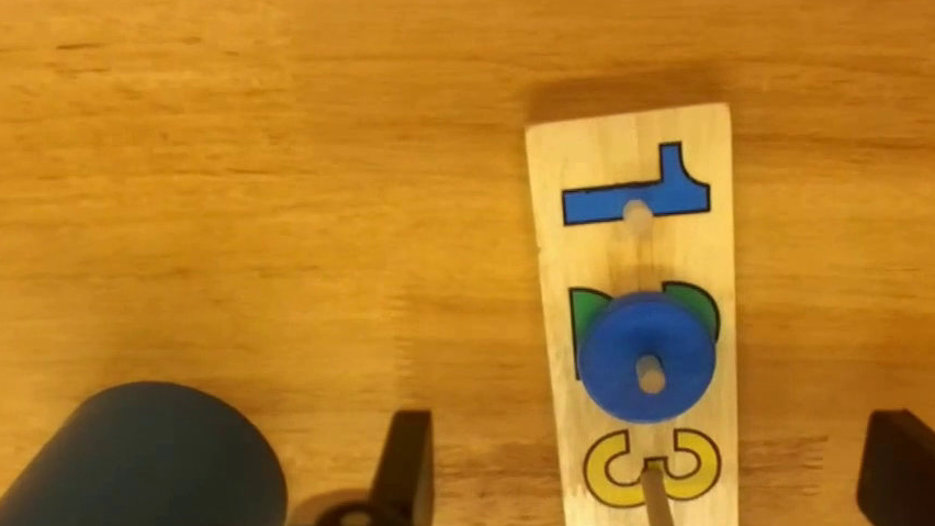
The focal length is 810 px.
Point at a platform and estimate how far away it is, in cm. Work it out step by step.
Pixel: (595, 149)
Edge pixels: (550, 375), (735, 359)
Size in pixels = √((735 - 550)² + (375 - 359)²) = 186 px
Real size ≈ 5.5 cm
Distance from the camera = focal length × real size / size in pixels = 810 × 5.5 / 186 = 24.0 cm
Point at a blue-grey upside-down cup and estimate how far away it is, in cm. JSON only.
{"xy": [134, 478], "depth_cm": 21.9}
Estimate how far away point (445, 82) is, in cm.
21.7
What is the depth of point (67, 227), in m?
0.237
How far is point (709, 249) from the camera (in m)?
0.226
